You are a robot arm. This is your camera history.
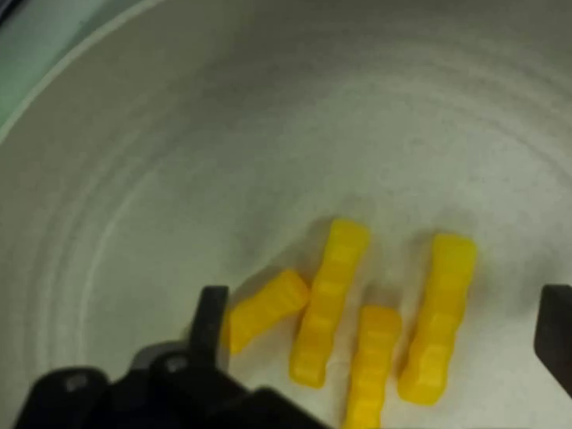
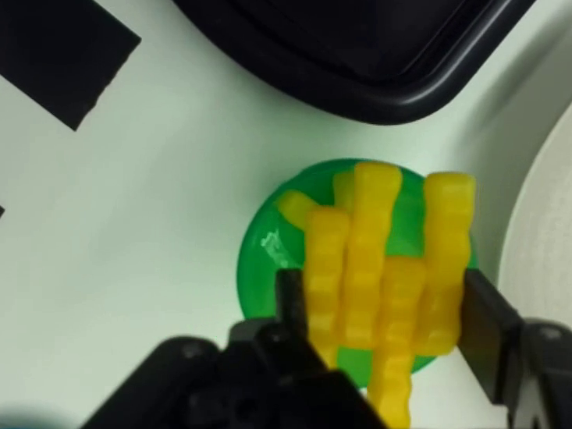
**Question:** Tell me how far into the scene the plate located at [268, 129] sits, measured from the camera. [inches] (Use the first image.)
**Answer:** 7.0 in

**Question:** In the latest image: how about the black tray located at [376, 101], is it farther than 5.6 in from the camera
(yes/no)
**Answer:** Yes

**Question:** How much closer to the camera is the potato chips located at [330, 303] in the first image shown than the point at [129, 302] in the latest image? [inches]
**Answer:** 3.7 in

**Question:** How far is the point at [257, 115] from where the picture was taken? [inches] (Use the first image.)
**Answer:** 6.9 in

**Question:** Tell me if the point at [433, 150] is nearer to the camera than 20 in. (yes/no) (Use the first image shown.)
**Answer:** Yes

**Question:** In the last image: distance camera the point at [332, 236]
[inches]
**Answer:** 6.3 in

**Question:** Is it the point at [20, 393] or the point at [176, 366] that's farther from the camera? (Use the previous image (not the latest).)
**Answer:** The point at [20, 393]

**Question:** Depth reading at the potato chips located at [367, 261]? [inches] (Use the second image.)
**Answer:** 6.4 in

